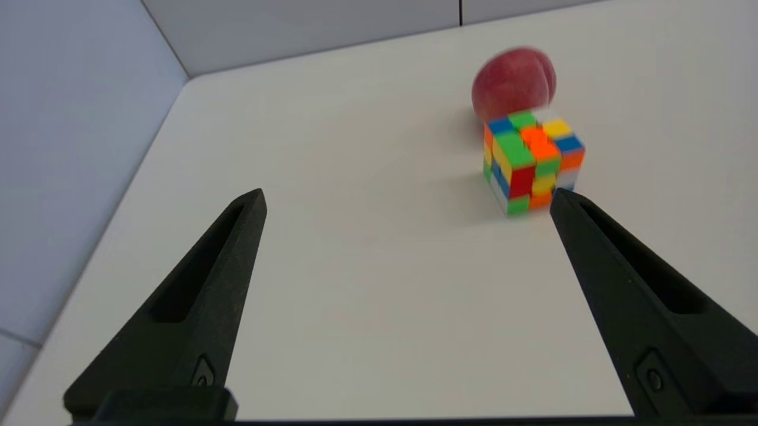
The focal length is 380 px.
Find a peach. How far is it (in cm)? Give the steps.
Location: (514, 83)
Opposite edges: (471, 93), (554, 70)
Span in pixels = sqrt((554 - 471)^2 + (93 - 70)^2) = 86 px
True span ≈ 7.1 cm
Distance from the camera = focal length * true span / span in pixels = 380 * 7.1 / 86 = 31.4 cm
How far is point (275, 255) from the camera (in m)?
0.333
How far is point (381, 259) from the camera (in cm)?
31.2
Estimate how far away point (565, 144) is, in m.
0.277
